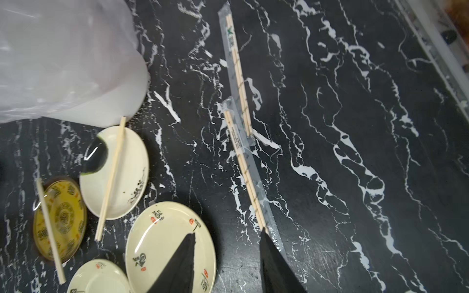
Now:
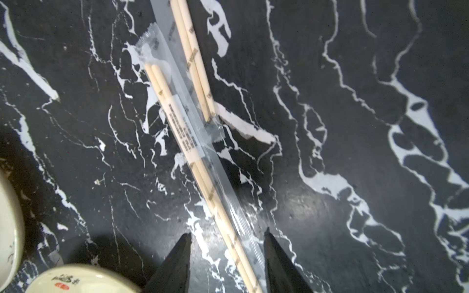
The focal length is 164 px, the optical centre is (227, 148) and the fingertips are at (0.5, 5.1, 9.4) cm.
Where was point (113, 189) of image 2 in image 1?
[195, 166]
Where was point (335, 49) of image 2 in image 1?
[306, 111]
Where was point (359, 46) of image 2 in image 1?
[316, 110]
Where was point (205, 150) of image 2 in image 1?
[245, 149]
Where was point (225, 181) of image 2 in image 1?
[254, 165]
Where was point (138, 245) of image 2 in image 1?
[201, 199]
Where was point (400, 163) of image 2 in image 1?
[340, 162]
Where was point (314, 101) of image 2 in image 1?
[297, 131]
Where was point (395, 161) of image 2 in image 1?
[338, 161]
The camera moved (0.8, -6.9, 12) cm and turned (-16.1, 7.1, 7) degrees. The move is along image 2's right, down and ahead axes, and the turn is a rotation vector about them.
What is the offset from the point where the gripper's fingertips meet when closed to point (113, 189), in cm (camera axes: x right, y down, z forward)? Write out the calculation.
Same point in image 1: (195, 166)
Lens distortion: small
With the camera's turn undone = (195, 166) rotated by (16.1, -7.1, -7) degrees = (173, 125)
Shift in y = 125 - 189 = -64 px
Pixels from centre = 125 - 148 = -23 px
Depth = (focal length · move down - pixels from centre · move ahead) / shift = (164 · (-6.9) - (-23) · 12) / (-64) = (-1131.6 - (-276)) / (-64) = -855.6 / (-64) = 13.4 cm
Right of the camera ≈ -9.4 cm
Down from the camera ≈ 3.1 cm
Offset = (right, down, depth) - fingertips = (-9.4, 3.1, 13.4) - (0.5, 5.1, 9.4) = (-9.9, -2.0, 4.0) cm
Would closing now pinch that exact spot? no
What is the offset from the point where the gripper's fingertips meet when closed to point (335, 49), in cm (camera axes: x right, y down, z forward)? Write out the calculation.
Same point in image 1: (306, 111)
Lens distortion: small
With the camera's turn undone = (306, 111) rotated by (16.1, -7.1, -7) degrees = (282, 52)
Shift in x = 282 - 335 = -53 px
Pixels from centre = 282 - 227 = 55 px
Depth = (focal length · move right - pixels from centre · move ahead) / shift = (164 · 0.8 - 55 · 12) / (-53) = (131.2 - 660) / (-53) = -528.8 / (-53) = 10.0 cm
Right of the camera ≈ 6.6 cm
Down from the camera ≈ -5.6 cm
Offset = (right, down, depth) - fingertips = (6.6, -5.6, 10.0) - (0.5, 5.1, 9.4) = (6.1, -10.7, 0.6) cm
Would closing now pinch that exact spot? no
